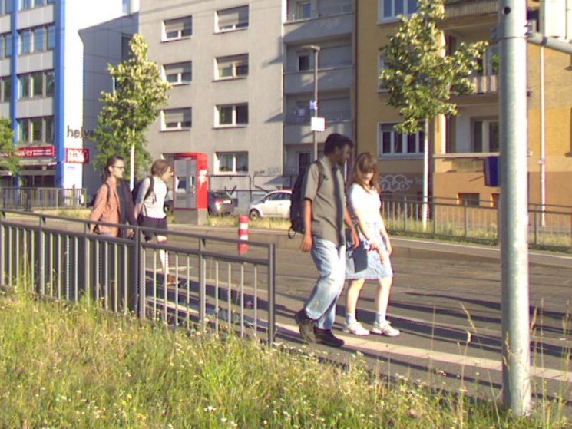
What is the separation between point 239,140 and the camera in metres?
44.2

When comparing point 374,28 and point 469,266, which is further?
point 374,28

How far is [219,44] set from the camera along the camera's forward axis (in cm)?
4474

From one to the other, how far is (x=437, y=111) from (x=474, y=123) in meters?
18.6

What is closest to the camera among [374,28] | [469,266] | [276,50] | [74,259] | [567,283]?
[74,259]

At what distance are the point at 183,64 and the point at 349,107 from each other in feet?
36.2

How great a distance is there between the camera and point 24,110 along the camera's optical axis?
54.4m

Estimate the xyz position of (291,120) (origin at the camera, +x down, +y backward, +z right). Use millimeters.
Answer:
(-5164, -43676, 224)

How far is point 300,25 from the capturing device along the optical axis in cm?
4200

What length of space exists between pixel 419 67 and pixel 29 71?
137 ft

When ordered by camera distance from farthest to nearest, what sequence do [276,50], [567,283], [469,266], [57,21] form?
[57,21] → [276,50] → [469,266] → [567,283]

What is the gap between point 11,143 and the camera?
160 ft

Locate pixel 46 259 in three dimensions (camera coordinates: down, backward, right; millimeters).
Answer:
(454, -7581, -2436)

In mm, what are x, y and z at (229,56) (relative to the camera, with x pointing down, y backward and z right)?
(-8965, -44459, -3301)

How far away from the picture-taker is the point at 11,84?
181 feet

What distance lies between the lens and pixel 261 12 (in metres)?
43.2

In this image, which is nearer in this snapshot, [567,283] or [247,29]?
[567,283]

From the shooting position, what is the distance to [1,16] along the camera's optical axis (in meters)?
56.0

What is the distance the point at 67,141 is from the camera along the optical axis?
52987 millimetres

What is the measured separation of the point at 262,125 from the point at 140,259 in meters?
37.0

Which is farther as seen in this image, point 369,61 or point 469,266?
point 369,61

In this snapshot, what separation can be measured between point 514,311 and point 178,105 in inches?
1536

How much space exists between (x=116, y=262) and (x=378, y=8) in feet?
114
